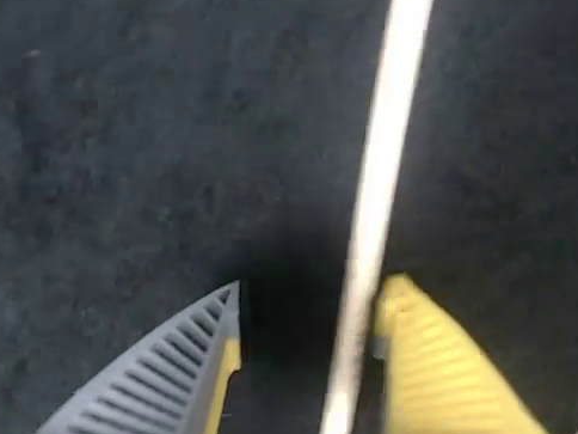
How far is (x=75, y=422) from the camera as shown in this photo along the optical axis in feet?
0.287

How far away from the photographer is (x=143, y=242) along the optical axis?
0.135m

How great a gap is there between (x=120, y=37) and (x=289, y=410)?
107 millimetres

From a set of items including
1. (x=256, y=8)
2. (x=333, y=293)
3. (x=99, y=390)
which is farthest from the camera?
(x=333, y=293)

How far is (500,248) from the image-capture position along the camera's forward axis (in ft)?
0.439

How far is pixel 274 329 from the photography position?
14.4cm

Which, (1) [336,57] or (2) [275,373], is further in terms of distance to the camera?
(2) [275,373]

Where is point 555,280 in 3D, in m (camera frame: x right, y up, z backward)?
(0.068, -0.016, -0.137)

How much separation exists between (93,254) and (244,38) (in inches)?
2.54

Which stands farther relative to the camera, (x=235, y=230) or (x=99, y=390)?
(x=235, y=230)

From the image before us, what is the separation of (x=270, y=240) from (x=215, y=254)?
0.047 ft

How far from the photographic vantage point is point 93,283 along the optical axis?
0.454 feet

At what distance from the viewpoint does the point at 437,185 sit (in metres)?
0.128

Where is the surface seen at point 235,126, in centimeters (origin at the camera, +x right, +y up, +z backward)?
(-1.2, 2.1, -12.6)

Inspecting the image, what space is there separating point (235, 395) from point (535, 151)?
0.328 ft

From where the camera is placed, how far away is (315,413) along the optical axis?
0.503 feet

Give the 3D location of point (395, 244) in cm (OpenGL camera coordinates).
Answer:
(2.6, -0.7, -13.3)

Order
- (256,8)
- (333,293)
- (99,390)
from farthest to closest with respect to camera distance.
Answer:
1. (333,293)
2. (256,8)
3. (99,390)

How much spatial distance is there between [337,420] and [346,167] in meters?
0.074

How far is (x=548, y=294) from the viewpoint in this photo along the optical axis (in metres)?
0.139

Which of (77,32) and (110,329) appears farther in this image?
(110,329)

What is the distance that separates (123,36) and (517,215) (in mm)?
100

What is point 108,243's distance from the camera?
13.5cm
